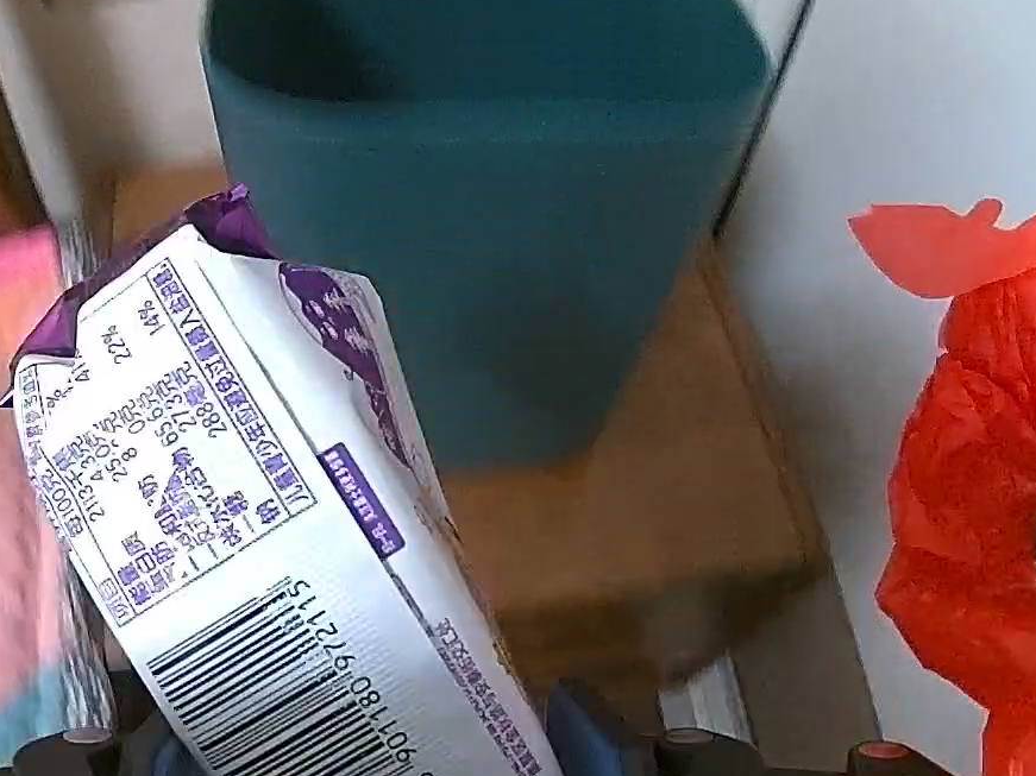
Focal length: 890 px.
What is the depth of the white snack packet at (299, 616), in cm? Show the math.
Actual span: about 4.2 cm
Endpoints: (143, 679), (456, 554)
Span in the image = sqrt((456 - 143)^2 + (679 - 554)^2) = 337 px
Depth = focal length * actual span / span in the image = 890 * 4.2 / 337 = 11.1 cm
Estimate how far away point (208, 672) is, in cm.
10.6
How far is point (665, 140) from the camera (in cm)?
29.4
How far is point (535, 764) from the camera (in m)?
0.108
